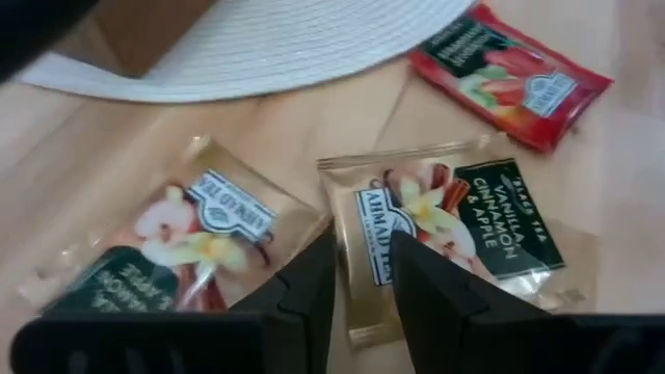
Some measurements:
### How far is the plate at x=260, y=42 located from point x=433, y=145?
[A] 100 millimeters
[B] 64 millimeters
A

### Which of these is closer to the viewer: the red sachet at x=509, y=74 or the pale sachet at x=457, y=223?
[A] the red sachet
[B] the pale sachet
B

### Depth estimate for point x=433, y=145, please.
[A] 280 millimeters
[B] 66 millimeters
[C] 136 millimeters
C

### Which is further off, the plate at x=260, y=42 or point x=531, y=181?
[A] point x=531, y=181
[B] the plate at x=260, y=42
B

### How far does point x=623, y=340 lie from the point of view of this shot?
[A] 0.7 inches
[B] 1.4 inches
B

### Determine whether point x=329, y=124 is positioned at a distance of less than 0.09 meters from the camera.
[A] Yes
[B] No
B

